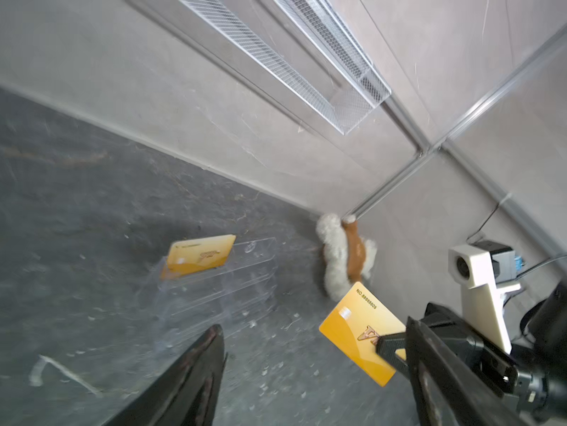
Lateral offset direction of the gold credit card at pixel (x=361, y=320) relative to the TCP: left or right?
From what I can see, right.
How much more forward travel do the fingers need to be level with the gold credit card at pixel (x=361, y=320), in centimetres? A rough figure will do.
Looks like 9 centimetres.
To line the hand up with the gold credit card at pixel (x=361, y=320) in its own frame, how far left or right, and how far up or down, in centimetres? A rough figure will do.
Move the gripper 4 centimetres to the right and 10 centimetres down.
